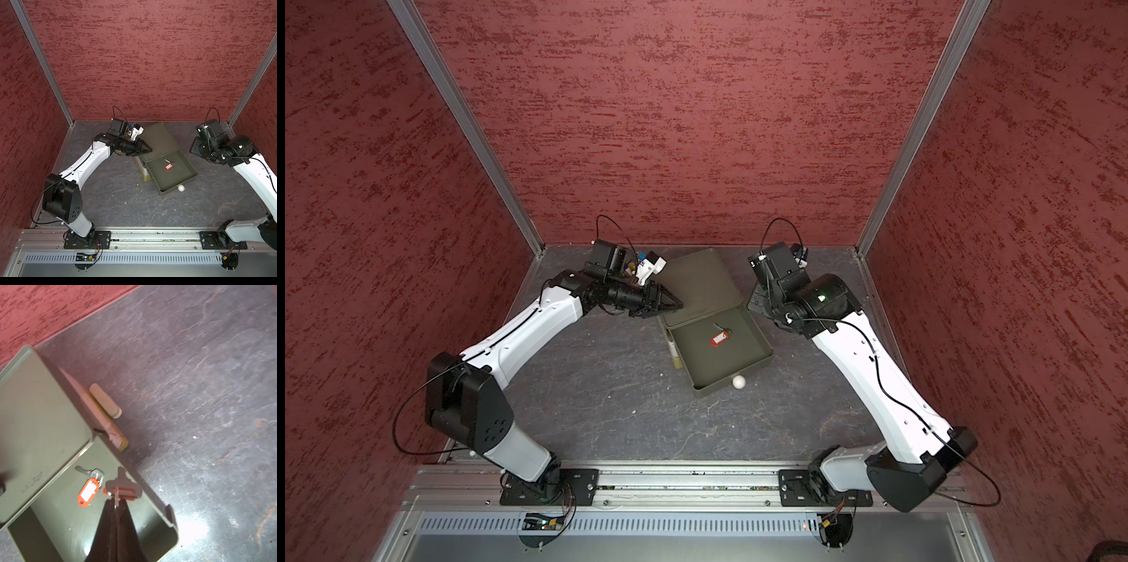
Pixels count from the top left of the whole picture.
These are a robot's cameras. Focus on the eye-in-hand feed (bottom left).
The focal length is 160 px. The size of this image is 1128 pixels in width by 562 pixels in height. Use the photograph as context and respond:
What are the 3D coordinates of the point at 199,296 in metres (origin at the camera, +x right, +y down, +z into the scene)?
(0.158, -0.318, 0.439)

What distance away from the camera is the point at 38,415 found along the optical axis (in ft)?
0.72

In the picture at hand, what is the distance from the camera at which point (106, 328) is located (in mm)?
462

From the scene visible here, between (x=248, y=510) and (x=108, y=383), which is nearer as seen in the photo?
(x=248, y=510)

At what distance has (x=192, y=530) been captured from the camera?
1.187 ft

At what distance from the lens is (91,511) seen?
9.84 inches

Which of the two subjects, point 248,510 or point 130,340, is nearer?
point 248,510

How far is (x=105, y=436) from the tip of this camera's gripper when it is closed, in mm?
149

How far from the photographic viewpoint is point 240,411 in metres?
0.38

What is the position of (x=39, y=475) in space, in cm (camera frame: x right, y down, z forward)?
(-14.3, 7.0, 20.5)

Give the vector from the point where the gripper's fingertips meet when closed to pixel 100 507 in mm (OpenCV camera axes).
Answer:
(-48, 79, 154)

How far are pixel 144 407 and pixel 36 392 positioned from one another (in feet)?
0.84

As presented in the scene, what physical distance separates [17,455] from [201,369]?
42.1cm

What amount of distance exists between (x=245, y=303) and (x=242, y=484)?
0.40 m

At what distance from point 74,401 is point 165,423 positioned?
24.0cm

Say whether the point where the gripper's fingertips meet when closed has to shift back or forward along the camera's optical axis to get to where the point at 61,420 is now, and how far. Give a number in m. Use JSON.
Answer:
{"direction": "forward", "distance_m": 0.116}

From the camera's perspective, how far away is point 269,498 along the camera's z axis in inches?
13.90

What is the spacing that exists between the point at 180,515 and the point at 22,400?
1.269ft

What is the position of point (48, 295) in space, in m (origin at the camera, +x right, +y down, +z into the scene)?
(-0.257, -0.342, 0.402)

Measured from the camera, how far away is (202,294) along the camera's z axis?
438 mm

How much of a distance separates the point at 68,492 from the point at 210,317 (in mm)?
504

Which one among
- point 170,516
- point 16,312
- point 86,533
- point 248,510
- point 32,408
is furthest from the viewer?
point 16,312

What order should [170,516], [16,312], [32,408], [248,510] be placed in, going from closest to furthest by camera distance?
[170,516]
[32,408]
[248,510]
[16,312]

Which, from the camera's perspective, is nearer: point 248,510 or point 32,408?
point 32,408

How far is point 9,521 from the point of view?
19.5cm

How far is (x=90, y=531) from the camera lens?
24.8 centimetres

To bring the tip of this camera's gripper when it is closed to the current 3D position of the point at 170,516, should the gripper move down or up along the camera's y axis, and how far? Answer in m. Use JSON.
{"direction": "down", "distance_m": 0.058}
